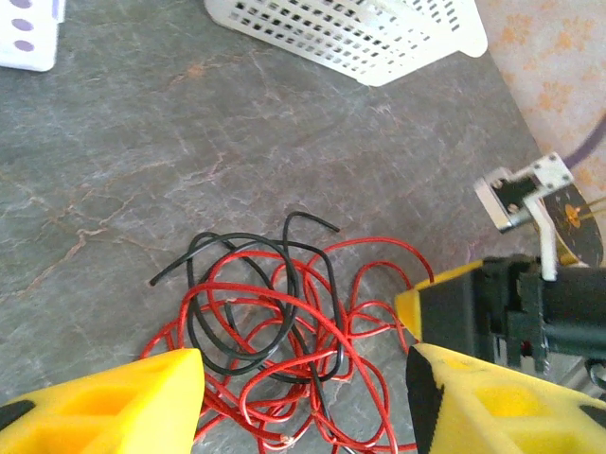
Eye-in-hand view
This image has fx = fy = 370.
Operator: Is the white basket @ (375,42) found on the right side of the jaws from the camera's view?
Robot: yes
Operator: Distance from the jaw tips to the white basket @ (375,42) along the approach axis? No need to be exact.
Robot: around 29 centimeters
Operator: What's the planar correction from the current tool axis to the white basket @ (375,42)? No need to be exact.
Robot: right: 6 centimeters / up: 8 centimeters
